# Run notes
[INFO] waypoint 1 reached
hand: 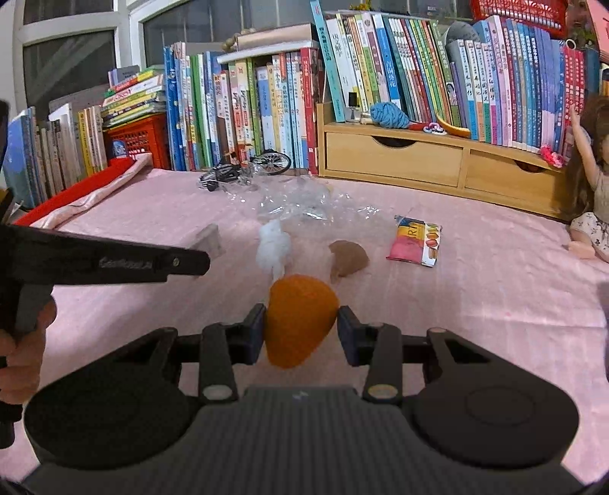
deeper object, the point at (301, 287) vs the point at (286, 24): The point at (286, 24)
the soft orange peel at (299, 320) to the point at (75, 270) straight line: 100 mm
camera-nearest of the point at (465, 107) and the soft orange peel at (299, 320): The soft orange peel at (299, 320)
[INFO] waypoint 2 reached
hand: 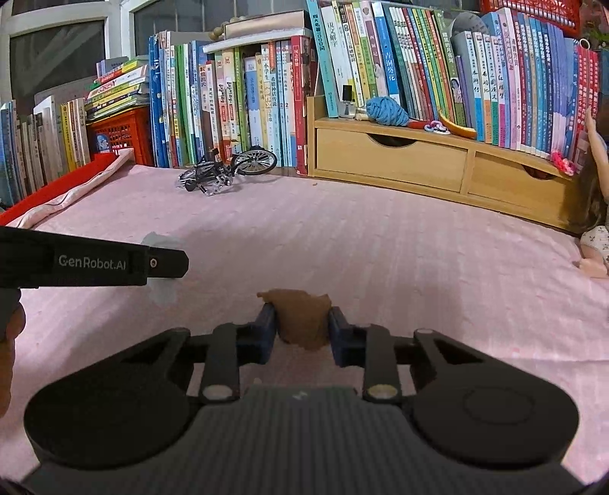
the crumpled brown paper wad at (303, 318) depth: 126 mm
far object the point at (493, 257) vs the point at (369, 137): The point at (369, 137)
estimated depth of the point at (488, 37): 253 mm
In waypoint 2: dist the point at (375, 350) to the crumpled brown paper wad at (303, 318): 55 mm
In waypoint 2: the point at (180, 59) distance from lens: 442 mm
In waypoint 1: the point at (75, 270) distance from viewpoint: 87 mm
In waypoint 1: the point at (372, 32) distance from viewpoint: 389 mm
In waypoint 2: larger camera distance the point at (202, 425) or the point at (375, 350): The point at (375, 350)
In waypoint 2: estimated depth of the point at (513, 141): 320 mm
